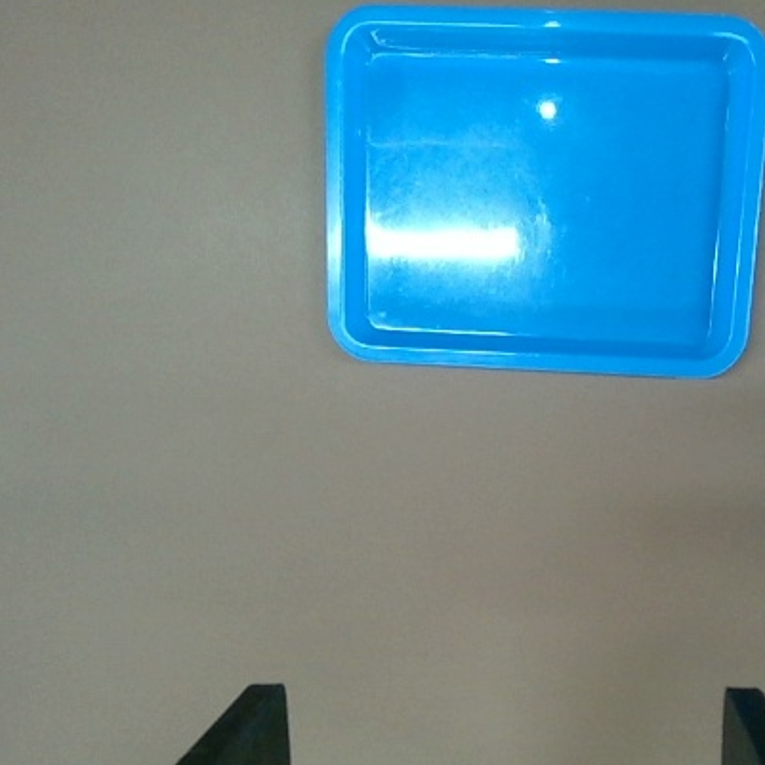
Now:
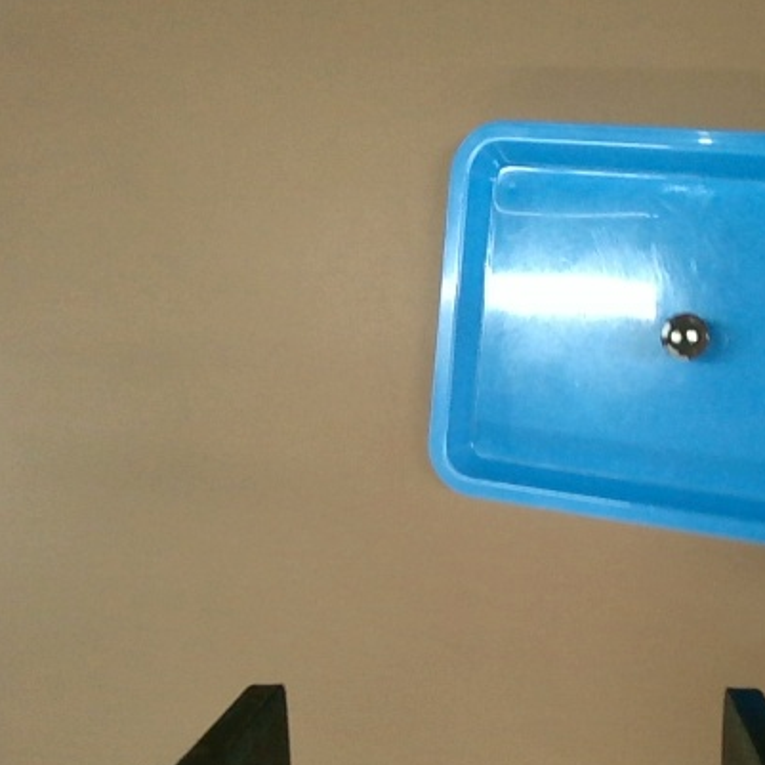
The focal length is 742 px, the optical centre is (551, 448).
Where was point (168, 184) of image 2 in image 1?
[28, 80]
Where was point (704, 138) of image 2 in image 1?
[553, 16]
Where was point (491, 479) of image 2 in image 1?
[390, 344]
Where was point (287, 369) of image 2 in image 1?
[178, 261]
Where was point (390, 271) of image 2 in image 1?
[273, 159]
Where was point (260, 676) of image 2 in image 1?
[181, 566]
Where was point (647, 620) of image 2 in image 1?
[541, 460]
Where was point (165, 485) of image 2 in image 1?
[60, 390]
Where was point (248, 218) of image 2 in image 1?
[122, 113]
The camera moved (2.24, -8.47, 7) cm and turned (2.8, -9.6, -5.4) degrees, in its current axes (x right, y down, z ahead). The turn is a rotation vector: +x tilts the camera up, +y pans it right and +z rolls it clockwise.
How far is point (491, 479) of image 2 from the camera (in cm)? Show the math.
Same point in image 1: (390, 344)
Lens distortion: small
With the camera's turn undone = (390, 344) rotated by (-2.8, 9.6, 5.4) degrees = (526, 374)
Disparity in y = 374 - 479 = -105 px
Pixels from centre = 374 - 448 = -74 px
Depth = (focal length * move down - pixels from centre * move ahead) / disparity = (742 * (-8.47) - (-74) * 7) / (-105) = (-6284.74 - (-518)) / (-105) = -5766.74 / (-105) = 54.9 cm
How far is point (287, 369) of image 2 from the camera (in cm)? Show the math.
Same point in image 1: (178, 261)
Lens distortion: small
With the camera's turn undone = (178, 261) rotated by (-2.8, 9.6, 5.4) degrees = (342, 284)
Disparity in y = 284 - 369 = -85 px
Pixels from centre = 284 - 448 = -164 px
Depth = (focal length * move down - pixels from centre * move ahead) / disparity = (742 * (-8.47) - (-164) * 7) / (-85) = (-6284.74 - (-1148)) / (-85) = -5136.74 / (-85) = 60.4 cm
